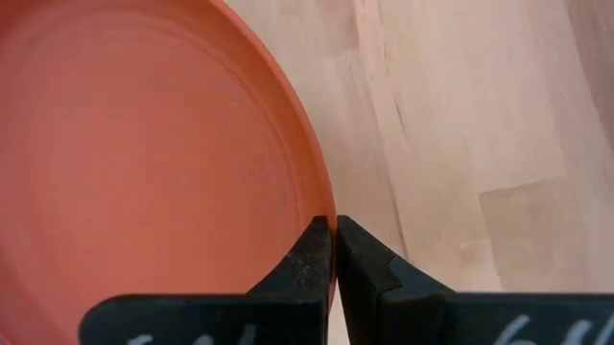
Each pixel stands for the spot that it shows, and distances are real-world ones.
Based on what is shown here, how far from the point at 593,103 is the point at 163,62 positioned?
217 mm

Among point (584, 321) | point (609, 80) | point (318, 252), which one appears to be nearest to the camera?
point (584, 321)

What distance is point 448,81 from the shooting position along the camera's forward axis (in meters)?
0.183

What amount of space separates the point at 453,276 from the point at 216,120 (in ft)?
0.517

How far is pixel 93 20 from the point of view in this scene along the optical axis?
5.06 inches

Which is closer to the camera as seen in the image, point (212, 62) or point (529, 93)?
point (212, 62)

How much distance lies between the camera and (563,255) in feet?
0.548

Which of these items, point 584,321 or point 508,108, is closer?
point 584,321

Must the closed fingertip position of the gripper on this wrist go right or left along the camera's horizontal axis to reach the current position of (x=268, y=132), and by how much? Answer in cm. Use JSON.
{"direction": "left", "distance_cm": 2.5}

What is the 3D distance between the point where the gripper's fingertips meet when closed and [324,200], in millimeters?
10

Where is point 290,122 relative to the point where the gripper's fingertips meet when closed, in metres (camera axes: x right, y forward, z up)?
(-0.016, 0.010, 0.039)

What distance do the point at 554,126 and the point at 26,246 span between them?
28.5 centimetres

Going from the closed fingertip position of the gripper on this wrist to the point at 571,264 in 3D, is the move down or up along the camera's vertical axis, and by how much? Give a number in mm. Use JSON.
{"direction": "down", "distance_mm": 30}

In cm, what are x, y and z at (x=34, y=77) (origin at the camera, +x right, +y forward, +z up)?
(-12.2, 13.8, 4.4)

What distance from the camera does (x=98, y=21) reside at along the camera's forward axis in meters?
0.129

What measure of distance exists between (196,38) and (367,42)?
0.114 m

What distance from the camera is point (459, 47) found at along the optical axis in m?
0.182

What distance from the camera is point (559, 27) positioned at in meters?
0.169

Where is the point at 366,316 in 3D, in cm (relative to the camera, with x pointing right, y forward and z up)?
(1.3, 6.7, -3.1)

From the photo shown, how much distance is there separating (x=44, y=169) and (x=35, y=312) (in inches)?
2.92

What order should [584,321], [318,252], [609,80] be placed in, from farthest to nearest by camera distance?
1. [609,80]
2. [318,252]
3. [584,321]

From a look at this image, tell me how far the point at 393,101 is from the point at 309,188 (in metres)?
0.102

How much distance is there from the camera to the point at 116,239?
0.148 meters

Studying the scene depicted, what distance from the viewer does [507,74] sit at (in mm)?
175

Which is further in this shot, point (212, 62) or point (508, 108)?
point (508, 108)

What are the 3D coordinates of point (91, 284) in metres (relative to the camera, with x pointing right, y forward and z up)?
(-0.107, 0.154, -0.055)

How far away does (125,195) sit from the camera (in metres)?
0.144
